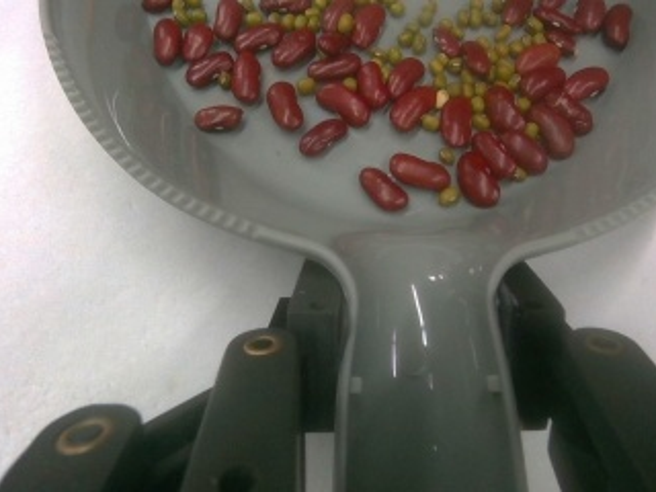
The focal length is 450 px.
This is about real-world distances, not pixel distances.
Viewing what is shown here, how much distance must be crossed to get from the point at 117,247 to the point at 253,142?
4.5cm

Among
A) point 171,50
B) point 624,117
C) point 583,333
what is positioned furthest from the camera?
point 171,50

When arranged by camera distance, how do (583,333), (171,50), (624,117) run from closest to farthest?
(583,333), (624,117), (171,50)

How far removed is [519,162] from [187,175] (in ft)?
0.251

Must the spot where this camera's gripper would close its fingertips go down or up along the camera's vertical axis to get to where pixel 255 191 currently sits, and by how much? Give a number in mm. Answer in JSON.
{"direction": "up", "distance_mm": 20}

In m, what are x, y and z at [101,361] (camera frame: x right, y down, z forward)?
(-0.053, 0.028, 0.110)

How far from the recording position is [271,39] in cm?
12.2

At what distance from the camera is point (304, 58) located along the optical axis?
0.401 feet

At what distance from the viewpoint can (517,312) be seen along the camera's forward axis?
0.066 m

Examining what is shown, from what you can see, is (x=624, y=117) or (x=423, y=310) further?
(x=624, y=117)

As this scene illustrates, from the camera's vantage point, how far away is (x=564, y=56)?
0.119 metres

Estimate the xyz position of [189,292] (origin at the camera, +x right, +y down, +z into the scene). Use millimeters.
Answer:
(-34, 12, 115)

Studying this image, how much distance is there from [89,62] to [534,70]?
10.5 cm

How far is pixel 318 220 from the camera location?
0.329 feet

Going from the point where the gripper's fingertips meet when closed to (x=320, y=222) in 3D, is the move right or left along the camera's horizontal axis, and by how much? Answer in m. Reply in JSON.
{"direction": "left", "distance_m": 0.021}

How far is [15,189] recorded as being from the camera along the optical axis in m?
0.126

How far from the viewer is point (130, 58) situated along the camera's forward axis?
0.368 feet

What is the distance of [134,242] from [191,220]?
1.6cm

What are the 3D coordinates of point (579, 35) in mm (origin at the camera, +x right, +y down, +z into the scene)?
(72, -60, 121)

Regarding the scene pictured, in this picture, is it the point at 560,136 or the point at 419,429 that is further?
the point at 560,136

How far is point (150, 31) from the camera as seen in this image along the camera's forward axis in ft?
0.420

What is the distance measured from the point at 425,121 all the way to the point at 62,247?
0.098 metres

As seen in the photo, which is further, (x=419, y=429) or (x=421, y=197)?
(x=421, y=197)

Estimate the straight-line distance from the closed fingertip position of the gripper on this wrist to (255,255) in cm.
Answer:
3.8

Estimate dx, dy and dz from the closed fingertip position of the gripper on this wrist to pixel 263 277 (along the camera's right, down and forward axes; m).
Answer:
(-0.035, 0.001, 0.003)

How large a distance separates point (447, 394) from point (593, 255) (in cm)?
7.7

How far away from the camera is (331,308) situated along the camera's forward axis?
0.071 m
